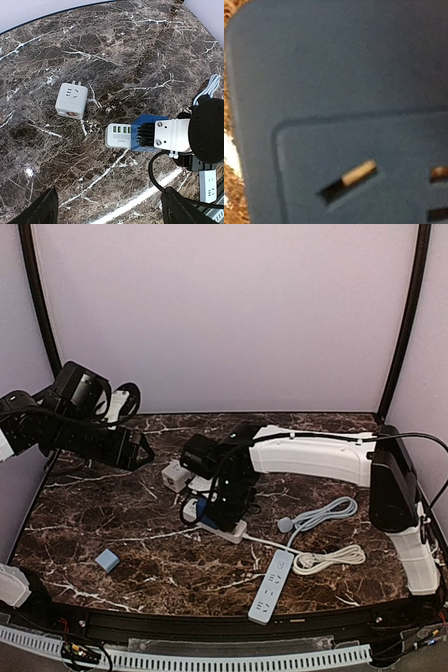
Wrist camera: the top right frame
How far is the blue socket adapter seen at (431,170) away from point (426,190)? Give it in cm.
0.3 centimeters.
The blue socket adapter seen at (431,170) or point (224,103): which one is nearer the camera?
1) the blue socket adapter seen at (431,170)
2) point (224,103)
1) the blue socket adapter seen at (431,170)
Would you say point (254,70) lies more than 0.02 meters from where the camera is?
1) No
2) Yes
2) Yes
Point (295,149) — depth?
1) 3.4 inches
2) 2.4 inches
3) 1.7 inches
3) 1.7 inches
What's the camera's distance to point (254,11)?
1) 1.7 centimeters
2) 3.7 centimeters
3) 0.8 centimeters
2) 3.7 centimeters
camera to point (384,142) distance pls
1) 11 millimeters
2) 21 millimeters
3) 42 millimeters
3) 42 millimeters
